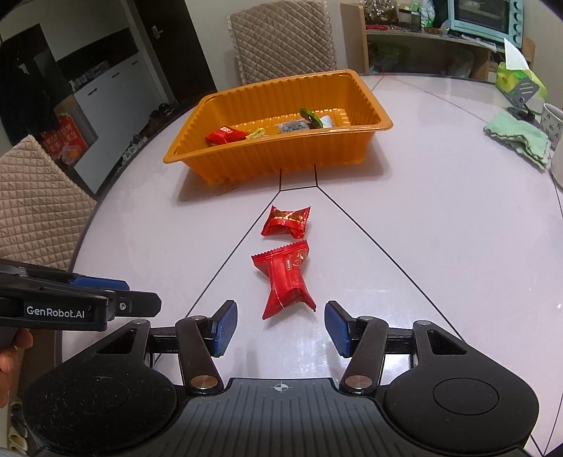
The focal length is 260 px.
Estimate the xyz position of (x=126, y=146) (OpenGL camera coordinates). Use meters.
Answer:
(-1.504, 0.948, -2.112)

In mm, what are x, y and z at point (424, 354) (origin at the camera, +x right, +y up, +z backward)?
(42, -33, -64)

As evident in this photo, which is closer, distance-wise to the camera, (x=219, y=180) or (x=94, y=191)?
(x=219, y=180)

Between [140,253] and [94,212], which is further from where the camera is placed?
[94,212]

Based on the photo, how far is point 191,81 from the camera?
2.540 m

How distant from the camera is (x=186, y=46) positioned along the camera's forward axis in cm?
218.0

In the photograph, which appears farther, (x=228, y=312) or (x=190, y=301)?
(x=190, y=301)

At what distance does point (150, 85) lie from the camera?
2.348 meters

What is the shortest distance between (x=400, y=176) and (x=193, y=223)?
26.3 centimetres

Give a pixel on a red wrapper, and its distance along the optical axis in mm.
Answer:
(225,135), 371 mm

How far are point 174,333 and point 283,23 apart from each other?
121.5 cm

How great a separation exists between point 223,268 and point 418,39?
1.509 m

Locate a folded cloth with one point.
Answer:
(519,135)

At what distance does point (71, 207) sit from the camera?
727 millimetres

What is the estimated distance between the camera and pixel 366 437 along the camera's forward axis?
3.9cm

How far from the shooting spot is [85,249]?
1.127 ft

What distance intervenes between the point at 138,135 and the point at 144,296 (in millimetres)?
2703

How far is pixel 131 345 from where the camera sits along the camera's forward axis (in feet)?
0.247

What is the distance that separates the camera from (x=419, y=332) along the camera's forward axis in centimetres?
7.9

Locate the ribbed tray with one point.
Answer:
(282, 155)
